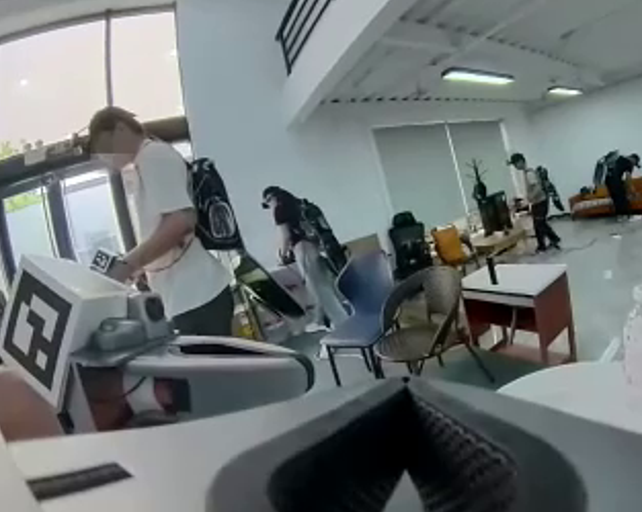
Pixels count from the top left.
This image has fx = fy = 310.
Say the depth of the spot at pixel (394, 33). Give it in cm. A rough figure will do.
223 centimetres
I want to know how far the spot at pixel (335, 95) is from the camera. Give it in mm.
3918 millimetres
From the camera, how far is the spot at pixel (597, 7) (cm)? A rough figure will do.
169 centimetres
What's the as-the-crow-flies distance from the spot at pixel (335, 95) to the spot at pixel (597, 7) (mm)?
3370 millimetres
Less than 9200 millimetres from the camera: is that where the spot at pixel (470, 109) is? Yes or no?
yes
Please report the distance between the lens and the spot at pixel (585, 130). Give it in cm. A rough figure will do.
399 centimetres
